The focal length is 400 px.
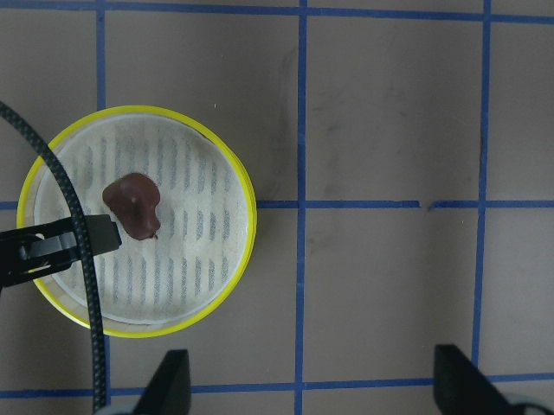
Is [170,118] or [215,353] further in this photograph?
[215,353]

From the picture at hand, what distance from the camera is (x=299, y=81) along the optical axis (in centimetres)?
49.2

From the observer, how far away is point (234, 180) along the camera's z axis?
402mm

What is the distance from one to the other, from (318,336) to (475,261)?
8.99 inches

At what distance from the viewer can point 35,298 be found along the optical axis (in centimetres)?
48.5

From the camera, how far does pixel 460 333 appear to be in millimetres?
531

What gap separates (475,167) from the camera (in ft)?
1.696

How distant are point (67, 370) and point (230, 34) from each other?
460 millimetres

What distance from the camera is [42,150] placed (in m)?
0.276

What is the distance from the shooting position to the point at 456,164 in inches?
20.27

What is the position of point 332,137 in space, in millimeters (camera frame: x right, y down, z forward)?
(63, -84, 500)

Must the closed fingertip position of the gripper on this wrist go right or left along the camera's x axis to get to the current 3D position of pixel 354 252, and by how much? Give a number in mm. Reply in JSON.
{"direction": "right", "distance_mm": 82}

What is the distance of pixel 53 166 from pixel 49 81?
0.259 meters

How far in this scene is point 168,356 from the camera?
0.138 metres

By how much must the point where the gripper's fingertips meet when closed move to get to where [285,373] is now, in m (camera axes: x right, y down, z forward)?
(-0.007, 0.159, 0.357)

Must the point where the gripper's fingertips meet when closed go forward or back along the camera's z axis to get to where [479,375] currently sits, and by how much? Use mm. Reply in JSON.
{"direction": "back", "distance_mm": 39}

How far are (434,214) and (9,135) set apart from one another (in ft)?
1.741

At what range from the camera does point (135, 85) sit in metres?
0.478

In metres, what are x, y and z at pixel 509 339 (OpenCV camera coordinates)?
(0.306, 0.181, 0.536)

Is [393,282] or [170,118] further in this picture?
[393,282]

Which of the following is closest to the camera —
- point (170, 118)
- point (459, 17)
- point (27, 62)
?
point (170, 118)

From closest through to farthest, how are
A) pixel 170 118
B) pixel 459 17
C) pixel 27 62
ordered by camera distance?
pixel 170 118 < pixel 27 62 < pixel 459 17

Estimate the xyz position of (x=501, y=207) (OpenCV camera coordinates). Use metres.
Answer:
(0.287, 0.003, 0.523)

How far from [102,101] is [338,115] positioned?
0.285 meters

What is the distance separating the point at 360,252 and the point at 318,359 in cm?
14.8

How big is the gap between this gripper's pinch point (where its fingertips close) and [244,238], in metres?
0.251
